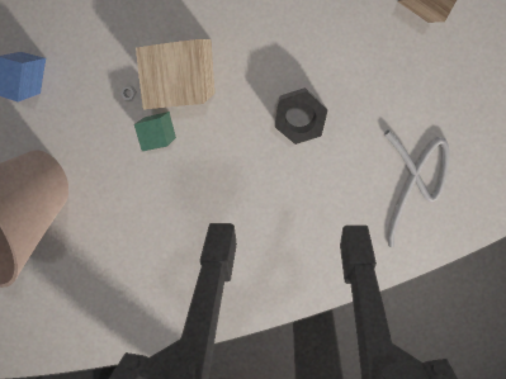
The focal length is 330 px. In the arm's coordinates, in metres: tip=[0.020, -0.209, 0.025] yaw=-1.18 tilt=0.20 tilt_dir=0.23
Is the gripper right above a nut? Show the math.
Nut: pixel (304, 129)
Spot straight below the gripper: (283, 140)
Error right in the picture ≈ 0.014 m
Error up in the picture ≈ 0.011 m
Picture right, in the arm's axes = (cos(yaw), sin(yaw)) = (cos(-1.18), sin(-1.18)) = (0.381, -0.925)
Picture up, in the arm's axes = (-sin(yaw), cos(yaw)) = (0.925, 0.381)
Move = error right · picture right + error up · picture up = 0.014 · (0.381, -0.925) + 0.011 · (0.925, 0.381) = (0.016, -0.009) m
New position = tip + move = (0.020, -0.209) + (0.016, -0.009) = (0.036, -0.218) m
Distance to move = √(0.016² + (-0.009)²) = 0.018 m
Lined up (within 0.02 m)? 0.018 < 0.02, so yes
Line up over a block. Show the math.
Block: pixel (175, 74)
Spot straight below the gripper: (283, 140)
Error right in the picture ≈ -0.064 m
Error up in the picture ≈ 0.055 m
Picture right, in the arm's axes = (cos(yaw), sin(yaw)) = (cos(-1.18), sin(-1.18)) = (0.381, -0.925)
Picture up, in the arm's axes = (-sin(yaw), cos(yaw)) = (0.925, 0.381)
Move = error right · picture right + error up · picture up = -0.064 · (0.381, -0.925) + 0.055 · (0.925, 0.381) = (0.026, 0.080) m
New position = tip + move = (0.020, -0.209) + (0.026, 0.080) = (0.046, -0.129) m
Distance to move = √(0.026² + 0.080²) = 0.084 m
Lined up to begin with (within 0.02 m)? 0.084 ≥ 0.02, so no
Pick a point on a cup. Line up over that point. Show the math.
Cup: pixel (14, 205)
Spot straight below the gripper: (283, 140)
Error right in the picture ≈ -0.181 m
Error up in the picture ≈ -0.012 m
Picture right, in the arm's axes = (cos(yaw), sin(yaw)) = (cos(-1.18), sin(-1.18)) = (0.381, -0.925)
Picture up, in the arm's axes = (-sin(yaw), cos(yaw)) = (0.925, 0.381)
Move = error right · picture right + error up · picture up = -0.181 · (0.381, -0.925) + (-0.012) · (0.925, 0.381) = (-0.080, 0.163) m
New position = tip + move = (0.020, -0.209) + (-0.080, 0.163) = (-0.060, -0.046) m
Distance to move = √((-0.080)² + 0.163²) = 0.182 m
Lined up to begin with (within 0.02 m)? 0.182 ≥ 0.02, so no
